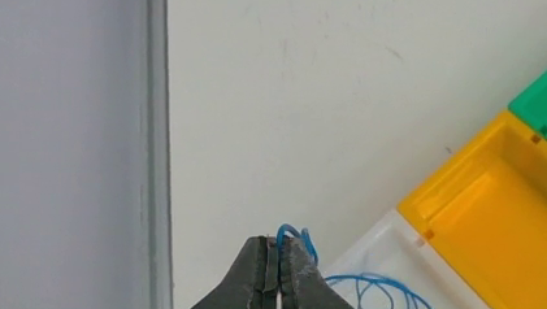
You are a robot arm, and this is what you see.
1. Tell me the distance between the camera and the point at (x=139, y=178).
66.8 cm
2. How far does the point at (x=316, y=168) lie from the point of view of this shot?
57.4 cm
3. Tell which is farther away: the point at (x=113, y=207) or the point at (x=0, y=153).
the point at (x=113, y=207)
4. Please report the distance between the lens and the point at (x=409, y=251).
51.1 cm
